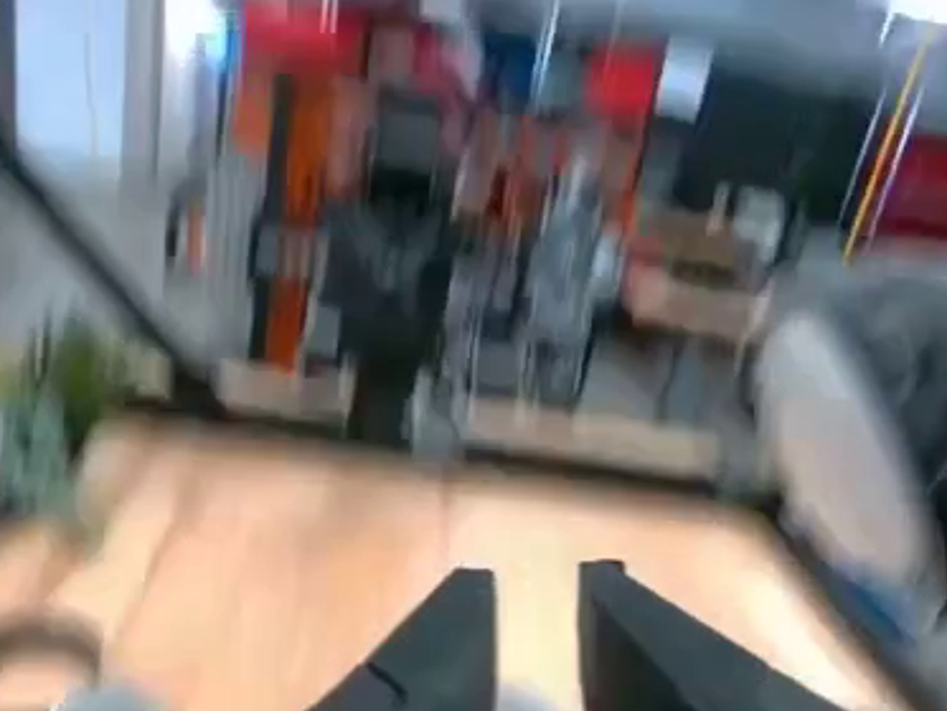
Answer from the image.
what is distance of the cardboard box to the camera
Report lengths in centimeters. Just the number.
366.2
